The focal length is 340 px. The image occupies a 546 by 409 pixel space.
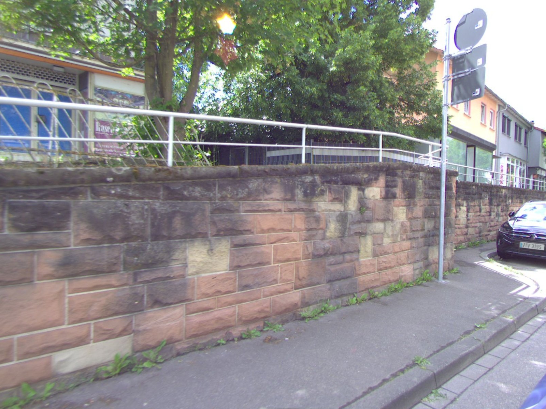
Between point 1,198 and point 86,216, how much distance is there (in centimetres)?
46

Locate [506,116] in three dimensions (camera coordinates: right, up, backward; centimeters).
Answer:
(1696, 616, -2367)

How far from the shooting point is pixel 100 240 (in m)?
2.45

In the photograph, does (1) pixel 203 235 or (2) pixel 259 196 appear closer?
(1) pixel 203 235

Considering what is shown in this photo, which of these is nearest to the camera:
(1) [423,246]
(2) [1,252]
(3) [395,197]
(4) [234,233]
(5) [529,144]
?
(2) [1,252]

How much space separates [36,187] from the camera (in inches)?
88.2

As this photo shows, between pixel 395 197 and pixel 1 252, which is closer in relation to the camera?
pixel 1 252

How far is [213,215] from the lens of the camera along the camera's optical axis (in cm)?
303

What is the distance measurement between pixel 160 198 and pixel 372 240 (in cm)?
291

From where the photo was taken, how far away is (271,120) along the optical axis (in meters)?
3.59

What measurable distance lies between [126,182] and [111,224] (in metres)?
0.33

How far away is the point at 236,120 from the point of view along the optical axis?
3305mm

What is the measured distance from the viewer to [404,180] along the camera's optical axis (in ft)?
16.3

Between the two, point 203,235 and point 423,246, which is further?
point 423,246

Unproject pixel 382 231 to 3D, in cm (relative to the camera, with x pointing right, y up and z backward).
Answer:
(153, -37, -466)

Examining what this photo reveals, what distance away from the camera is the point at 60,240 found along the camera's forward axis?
232 cm

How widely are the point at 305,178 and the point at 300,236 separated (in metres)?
0.61

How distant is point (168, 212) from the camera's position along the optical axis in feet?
8.99

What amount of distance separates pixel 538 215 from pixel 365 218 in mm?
7105

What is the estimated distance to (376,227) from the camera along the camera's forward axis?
456 cm

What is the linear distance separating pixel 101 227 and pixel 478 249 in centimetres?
940

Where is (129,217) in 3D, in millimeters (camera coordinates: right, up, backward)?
(-1060, -92, -2567)

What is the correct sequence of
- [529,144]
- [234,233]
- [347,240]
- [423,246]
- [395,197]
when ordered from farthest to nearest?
[529,144] > [423,246] > [395,197] > [347,240] > [234,233]
